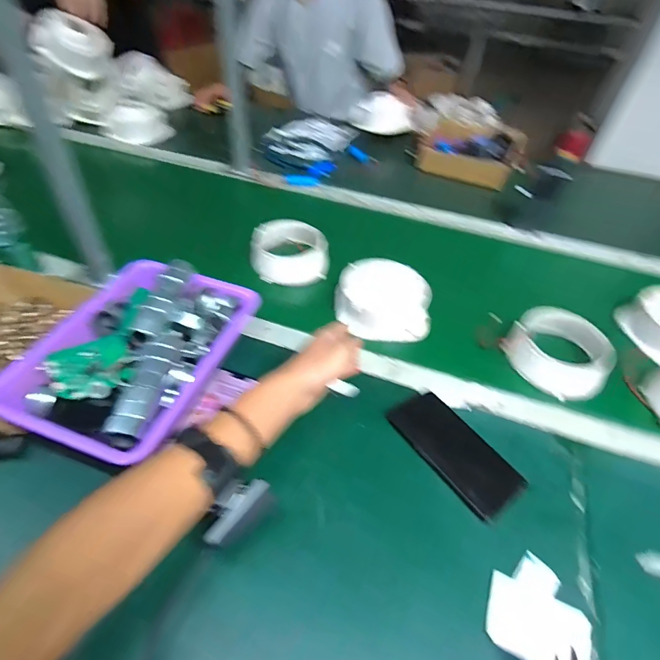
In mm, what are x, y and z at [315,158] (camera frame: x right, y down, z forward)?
(-36, -415, 979)

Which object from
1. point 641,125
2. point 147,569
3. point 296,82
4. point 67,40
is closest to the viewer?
point 147,569

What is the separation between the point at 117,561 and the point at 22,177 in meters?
0.76

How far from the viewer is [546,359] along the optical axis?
1.848 ft

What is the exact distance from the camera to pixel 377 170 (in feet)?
3.67

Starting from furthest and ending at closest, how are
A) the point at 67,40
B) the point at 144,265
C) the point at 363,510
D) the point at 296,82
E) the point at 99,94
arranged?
the point at 296,82 > the point at 99,94 > the point at 67,40 > the point at 144,265 > the point at 363,510

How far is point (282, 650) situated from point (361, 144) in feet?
3.49

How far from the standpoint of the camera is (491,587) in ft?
1.28

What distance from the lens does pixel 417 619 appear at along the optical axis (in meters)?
0.38

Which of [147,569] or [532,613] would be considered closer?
[147,569]

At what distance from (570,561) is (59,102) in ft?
4.29

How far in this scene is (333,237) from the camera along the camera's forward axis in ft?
3.65

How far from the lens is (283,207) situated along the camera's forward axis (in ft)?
3.38

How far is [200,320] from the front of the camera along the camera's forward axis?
53.3 centimetres

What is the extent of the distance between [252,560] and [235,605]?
3.9 cm

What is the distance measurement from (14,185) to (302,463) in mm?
779

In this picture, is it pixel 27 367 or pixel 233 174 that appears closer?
pixel 27 367

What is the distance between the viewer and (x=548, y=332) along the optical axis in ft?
1.92

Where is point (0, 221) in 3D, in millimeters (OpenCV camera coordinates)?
(-463, -153, 568)

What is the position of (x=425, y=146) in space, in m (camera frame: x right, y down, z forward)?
(0.221, -0.426, 0.936)

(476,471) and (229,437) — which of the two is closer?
(229,437)

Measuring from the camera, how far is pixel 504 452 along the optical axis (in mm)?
484

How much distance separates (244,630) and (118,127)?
1073 mm
